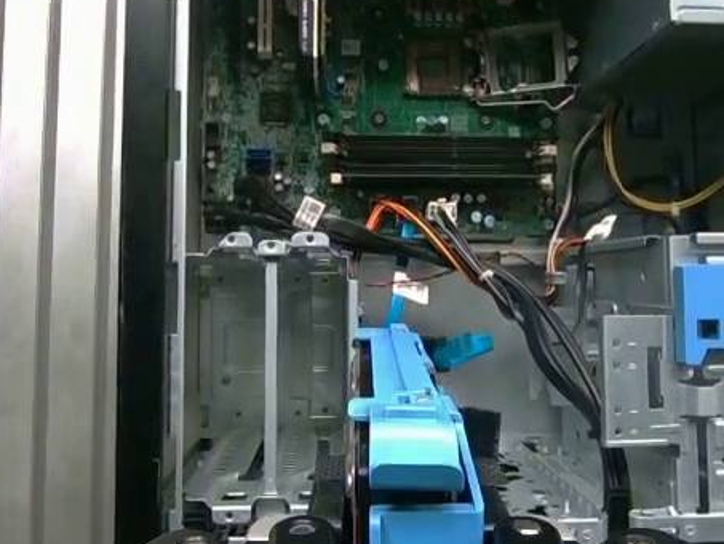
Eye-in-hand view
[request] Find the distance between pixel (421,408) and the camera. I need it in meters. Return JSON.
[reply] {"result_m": 0.138}
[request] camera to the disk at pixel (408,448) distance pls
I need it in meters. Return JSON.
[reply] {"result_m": 0.124}
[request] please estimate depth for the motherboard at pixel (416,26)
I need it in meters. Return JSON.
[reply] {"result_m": 0.438}
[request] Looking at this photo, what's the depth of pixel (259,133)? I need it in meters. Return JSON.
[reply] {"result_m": 0.431}
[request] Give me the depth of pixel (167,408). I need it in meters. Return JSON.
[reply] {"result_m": 0.276}
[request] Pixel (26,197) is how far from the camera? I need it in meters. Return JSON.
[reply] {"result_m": 0.441}
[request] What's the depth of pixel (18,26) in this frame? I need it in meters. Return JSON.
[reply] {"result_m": 0.443}
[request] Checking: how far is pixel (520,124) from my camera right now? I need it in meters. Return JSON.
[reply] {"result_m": 0.441}
